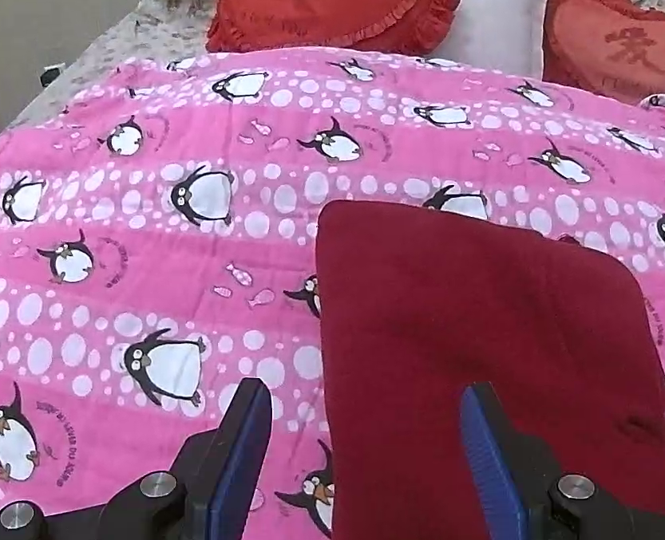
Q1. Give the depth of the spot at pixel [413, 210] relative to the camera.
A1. ~29.6 centimeters

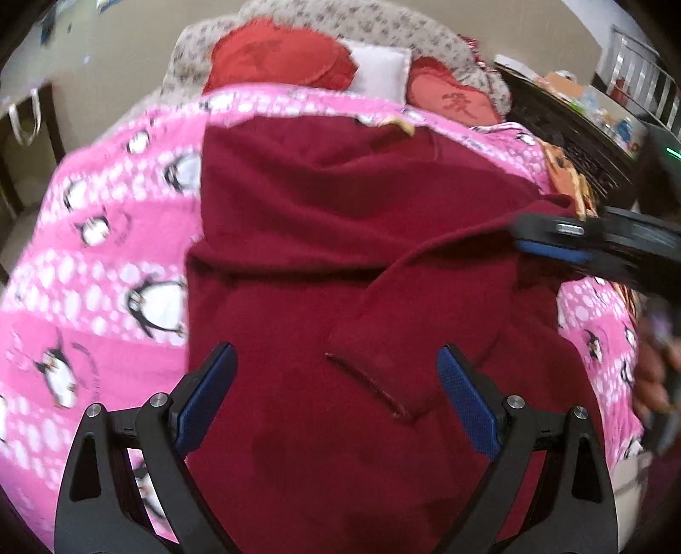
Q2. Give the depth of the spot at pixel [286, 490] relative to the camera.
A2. ~11.0 centimeters

